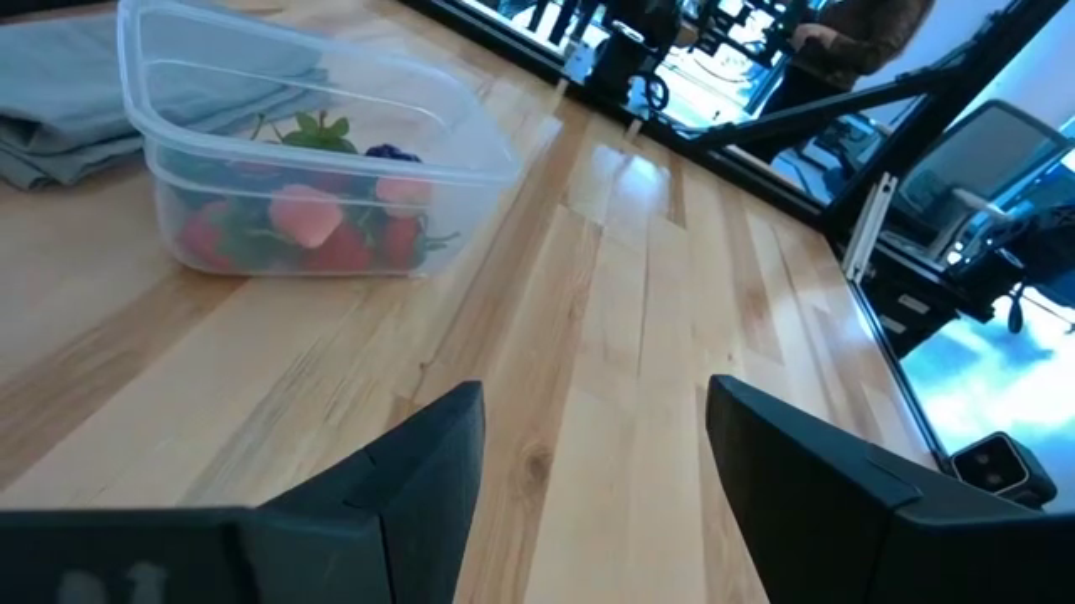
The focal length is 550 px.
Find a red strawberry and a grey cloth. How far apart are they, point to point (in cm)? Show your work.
Red strawberry: at (345, 254), depth ~ 27.5 cm
Grey cloth: at (69, 135), depth ~ 25.0 cm
Offset across the image ~ 13.1 cm
Depth offset = 27.5 - 25.0 = 2.5 cm
Distance = sqrt(offset across the image**2 + depth offset**2) = sqrt(13.1**2 + 2.5**2) = 13.3 cm
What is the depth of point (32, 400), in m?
0.19
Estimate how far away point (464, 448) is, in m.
0.09
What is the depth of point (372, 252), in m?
0.28
